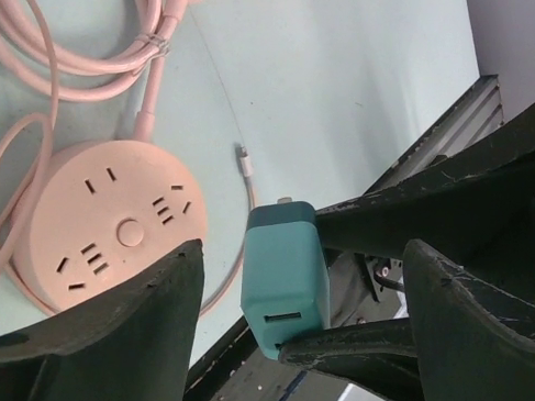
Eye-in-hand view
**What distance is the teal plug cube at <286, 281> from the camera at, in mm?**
155 millimeters.

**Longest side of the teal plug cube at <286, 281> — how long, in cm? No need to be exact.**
5 centimeters.

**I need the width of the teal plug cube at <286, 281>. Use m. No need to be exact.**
0.03 meters.

